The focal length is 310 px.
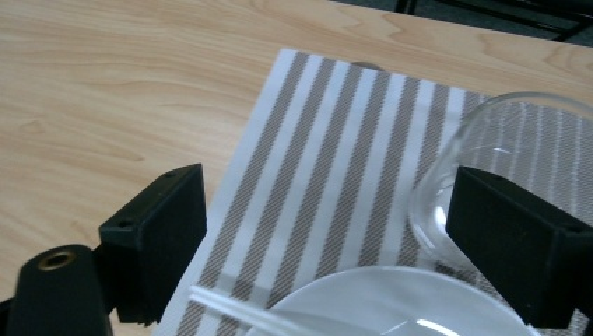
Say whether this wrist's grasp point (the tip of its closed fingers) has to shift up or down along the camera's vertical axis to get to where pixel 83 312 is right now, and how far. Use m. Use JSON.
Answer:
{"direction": "down", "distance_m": 0.017}

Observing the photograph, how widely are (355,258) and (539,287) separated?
129mm

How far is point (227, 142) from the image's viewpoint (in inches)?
8.96

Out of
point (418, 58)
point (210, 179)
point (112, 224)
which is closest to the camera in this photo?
point (112, 224)

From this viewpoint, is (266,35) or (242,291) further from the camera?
(266,35)

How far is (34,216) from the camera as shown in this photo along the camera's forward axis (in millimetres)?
215

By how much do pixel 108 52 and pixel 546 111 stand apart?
1.180ft

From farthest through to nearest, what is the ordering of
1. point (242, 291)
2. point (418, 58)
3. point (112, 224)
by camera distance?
point (418, 58), point (242, 291), point (112, 224)

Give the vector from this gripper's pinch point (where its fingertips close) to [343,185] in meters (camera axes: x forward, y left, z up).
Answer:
(0.097, -0.024, -0.006)

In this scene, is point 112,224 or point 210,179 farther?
point 210,179

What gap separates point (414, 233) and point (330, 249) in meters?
0.055

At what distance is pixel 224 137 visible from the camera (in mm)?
229

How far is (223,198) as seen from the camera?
211 mm

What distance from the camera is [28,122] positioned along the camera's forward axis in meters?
0.246

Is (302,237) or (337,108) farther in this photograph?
(337,108)

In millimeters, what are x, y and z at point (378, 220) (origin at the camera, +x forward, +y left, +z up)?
(199, -54, -35)

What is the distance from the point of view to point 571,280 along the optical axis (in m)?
0.064

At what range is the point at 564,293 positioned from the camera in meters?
0.065

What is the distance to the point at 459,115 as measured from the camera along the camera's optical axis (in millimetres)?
224

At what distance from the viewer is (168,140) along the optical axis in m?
0.232

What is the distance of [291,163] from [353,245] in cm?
7.0

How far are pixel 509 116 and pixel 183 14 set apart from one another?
0.288 meters

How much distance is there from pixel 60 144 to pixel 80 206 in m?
0.058

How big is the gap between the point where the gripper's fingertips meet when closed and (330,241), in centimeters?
9.4

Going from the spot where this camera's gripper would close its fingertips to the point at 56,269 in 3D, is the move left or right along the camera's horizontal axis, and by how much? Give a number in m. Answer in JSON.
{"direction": "left", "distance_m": 0.055}

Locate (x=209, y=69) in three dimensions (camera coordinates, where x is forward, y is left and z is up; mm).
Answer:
(255, 73, 83)

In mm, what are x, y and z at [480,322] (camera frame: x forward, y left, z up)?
(161, -98, -83)
